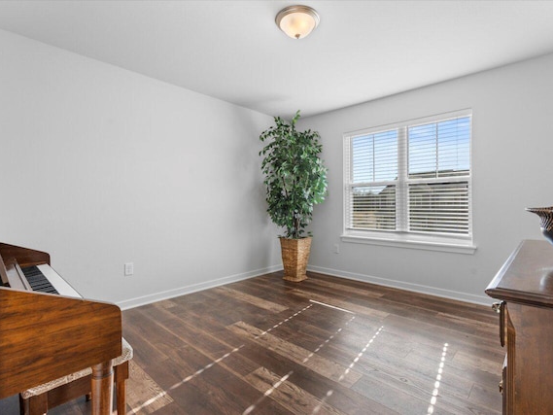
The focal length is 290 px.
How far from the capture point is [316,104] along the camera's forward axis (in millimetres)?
3921

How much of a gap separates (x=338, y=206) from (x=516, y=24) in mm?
2653

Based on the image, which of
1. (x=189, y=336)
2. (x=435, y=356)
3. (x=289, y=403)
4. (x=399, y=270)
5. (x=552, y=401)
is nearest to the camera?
(x=552, y=401)

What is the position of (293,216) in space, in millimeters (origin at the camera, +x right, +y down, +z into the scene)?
(234, 119, 3923)

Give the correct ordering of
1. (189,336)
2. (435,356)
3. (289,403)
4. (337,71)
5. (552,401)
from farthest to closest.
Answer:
(337,71)
(189,336)
(435,356)
(289,403)
(552,401)

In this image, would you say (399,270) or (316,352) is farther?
(399,270)

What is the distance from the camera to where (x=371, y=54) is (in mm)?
2584

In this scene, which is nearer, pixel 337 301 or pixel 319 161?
pixel 337 301

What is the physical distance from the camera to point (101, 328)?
1.00 m

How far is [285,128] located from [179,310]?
8.60ft

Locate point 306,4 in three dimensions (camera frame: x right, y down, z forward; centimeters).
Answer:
(21, -138, 196)

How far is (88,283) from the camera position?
2769 millimetres

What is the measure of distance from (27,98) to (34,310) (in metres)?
2.39

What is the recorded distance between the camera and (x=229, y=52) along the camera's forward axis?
263 cm

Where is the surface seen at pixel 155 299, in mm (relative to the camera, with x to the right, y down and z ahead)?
(-1298, 1001, 3204)

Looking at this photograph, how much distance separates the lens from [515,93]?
2.68 metres

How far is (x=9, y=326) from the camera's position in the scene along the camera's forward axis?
837mm

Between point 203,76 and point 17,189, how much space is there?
193 cm

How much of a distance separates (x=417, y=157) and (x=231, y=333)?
284 centimetres

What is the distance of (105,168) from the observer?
9.44 ft

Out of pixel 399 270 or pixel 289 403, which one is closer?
pixel 289 403

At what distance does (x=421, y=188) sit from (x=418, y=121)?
783 mm

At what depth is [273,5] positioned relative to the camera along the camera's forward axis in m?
1.99
